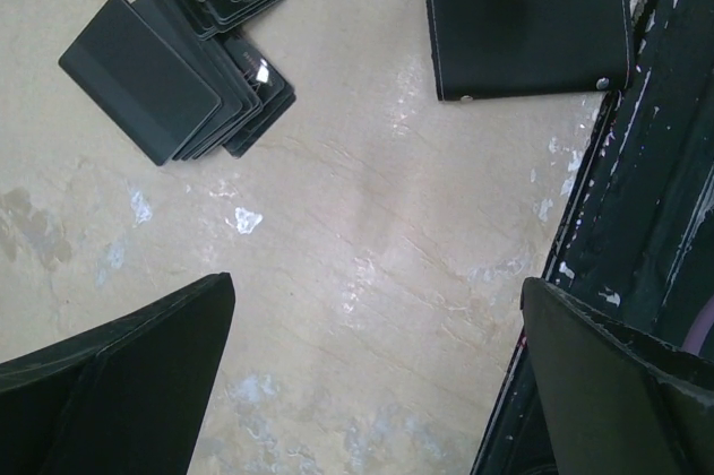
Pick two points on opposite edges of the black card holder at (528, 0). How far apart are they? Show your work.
Actual size ≈ 10.3 cm
Edges: (430, 30), (628, 8)
Apparent size = √((628 − 430)² + (30 − 8)²) = 199 px
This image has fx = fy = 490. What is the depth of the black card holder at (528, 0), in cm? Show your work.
Distance from the camera = focal length × actual size / apparent size = 490 × 10.3 / 199 = 25.4 cm
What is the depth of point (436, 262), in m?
0.291
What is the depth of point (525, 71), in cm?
26.0
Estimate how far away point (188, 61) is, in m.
0.273
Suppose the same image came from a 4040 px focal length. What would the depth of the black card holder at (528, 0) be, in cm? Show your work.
Distance from the camera = focal length × actual size / apparent size = 4040 × 10.3 / 199 = 209.1 cm
